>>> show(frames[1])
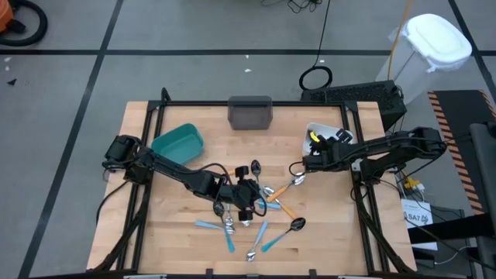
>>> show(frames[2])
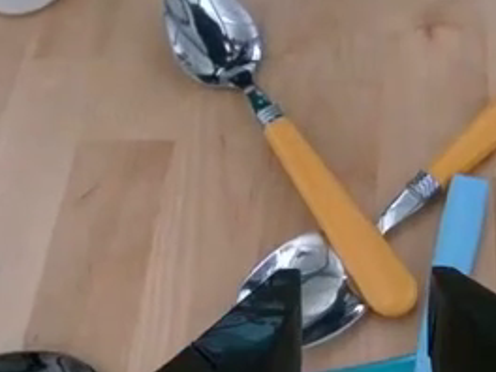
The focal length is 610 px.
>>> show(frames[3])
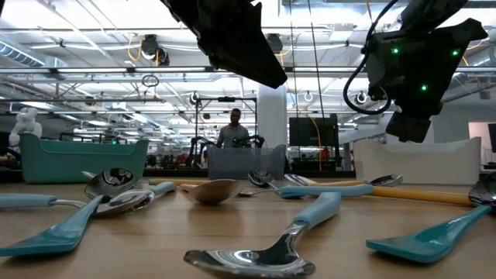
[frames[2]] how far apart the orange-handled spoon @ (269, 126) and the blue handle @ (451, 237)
About 3.5in, straight-line.

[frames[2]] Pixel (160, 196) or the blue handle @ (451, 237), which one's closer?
The blue handle @ (451, 237) is nearer the lens.

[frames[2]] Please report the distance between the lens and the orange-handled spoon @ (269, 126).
Approximately 10.2in.

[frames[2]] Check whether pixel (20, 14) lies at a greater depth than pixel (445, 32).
Yes

